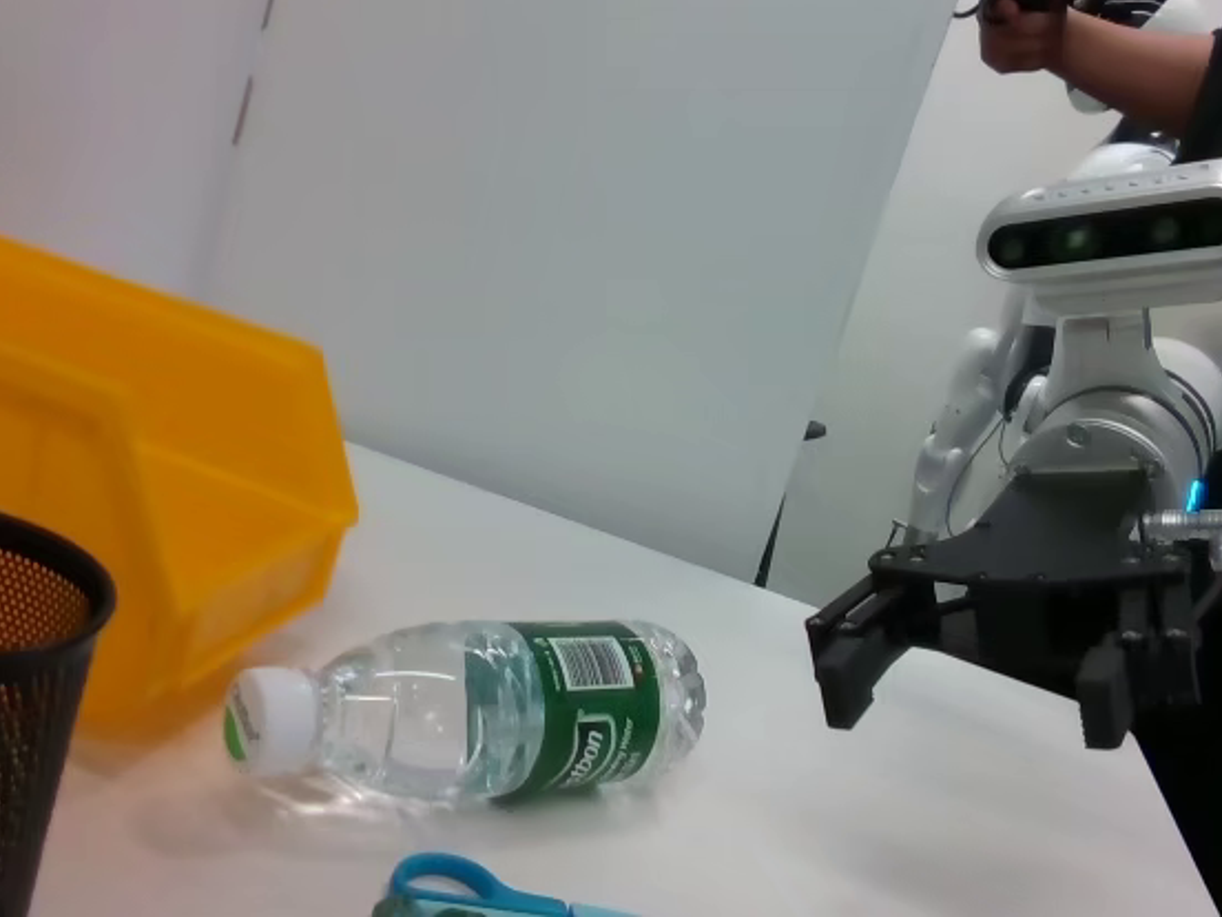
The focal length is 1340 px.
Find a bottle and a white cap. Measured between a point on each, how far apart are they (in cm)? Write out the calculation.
Bottle: at (461, 712), depth ≈ 44.3 cm
White cap: at (275, 705), depth ≈ 41.1 cm
Offset in the image plane ≈ 5.4 cm
Depth offset = 44.3 − 41.1 = 3.2 cm
Total distance = √(offset in the image plane² + depth offset²) = √(5.4² + 3.2²) = 6.3 cm
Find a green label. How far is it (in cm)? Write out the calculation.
Position in the image: (594, 663)
Edge pixels: (582, 623), (582, 787)
Size in the image = 787 − 623 = 164 px
Real size ≈ 5.7 cm
Depth = focal length × real size / size in the image = 1340 × 5.7 / 164 = 46.6 cm
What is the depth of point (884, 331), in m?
2.553
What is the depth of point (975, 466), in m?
2.310
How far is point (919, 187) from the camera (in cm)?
251.8
